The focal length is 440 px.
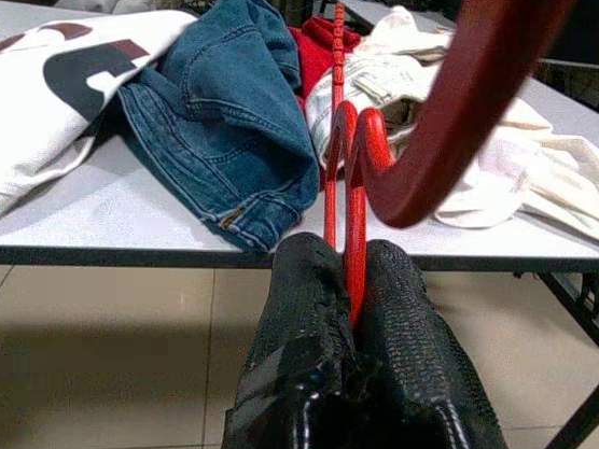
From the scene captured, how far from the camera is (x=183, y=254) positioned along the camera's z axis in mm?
278

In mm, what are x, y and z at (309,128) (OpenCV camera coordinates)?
(8, -77, 347)

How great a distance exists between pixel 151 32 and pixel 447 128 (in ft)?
1.426

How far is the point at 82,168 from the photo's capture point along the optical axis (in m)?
0.340

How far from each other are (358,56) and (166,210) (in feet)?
0.690

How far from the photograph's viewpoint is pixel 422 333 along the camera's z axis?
0.204 feet

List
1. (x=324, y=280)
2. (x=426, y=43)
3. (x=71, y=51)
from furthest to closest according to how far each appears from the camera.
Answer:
1. (x=426, y=43)
2. (x=71, y=51)
3. (x=324, y=280)

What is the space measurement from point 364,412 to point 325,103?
31.3 centimetres

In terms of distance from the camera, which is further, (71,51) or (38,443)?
(38,443)

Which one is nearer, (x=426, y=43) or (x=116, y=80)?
(x=116, y=80)

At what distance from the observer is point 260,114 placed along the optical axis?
1.012 feet

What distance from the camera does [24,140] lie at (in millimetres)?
288

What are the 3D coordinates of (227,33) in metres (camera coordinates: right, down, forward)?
(-0.064, -0.170, 0.382)

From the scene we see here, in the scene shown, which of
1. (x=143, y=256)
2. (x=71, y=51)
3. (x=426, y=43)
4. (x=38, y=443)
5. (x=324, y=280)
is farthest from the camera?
(x=38, y=443)

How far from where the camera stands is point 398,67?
37.1 cm

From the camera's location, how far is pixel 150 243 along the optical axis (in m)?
0.278

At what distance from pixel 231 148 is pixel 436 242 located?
0.172m

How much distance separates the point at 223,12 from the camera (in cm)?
40.3

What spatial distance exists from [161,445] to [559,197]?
2.750 ft

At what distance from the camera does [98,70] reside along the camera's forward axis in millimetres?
343

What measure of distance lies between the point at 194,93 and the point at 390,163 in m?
0.319

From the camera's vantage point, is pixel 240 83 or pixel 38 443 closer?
pixel 240 83

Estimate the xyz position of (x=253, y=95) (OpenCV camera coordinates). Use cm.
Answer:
(-3.4, -9.6, 32.1)
